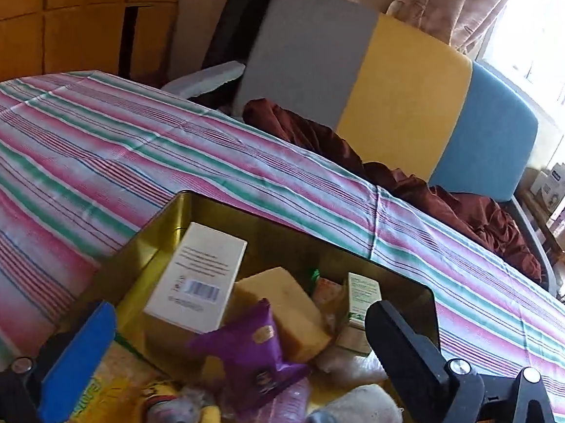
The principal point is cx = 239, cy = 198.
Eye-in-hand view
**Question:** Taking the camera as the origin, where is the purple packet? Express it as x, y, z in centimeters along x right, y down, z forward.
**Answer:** 1.1, 8.4, 16.3

